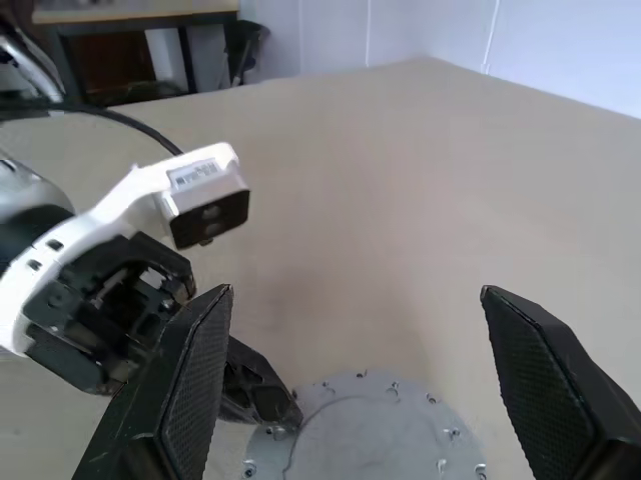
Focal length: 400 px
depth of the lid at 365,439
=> 16.4 cm.
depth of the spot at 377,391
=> 18.4 cm.
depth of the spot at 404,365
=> 21.9 cm.
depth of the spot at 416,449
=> 16.1 cm.
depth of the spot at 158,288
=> 15.9 cm.
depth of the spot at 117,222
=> 16.0 cm.
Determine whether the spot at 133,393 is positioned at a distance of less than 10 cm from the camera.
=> Yes.
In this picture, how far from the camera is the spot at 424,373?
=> 21.4 cm.
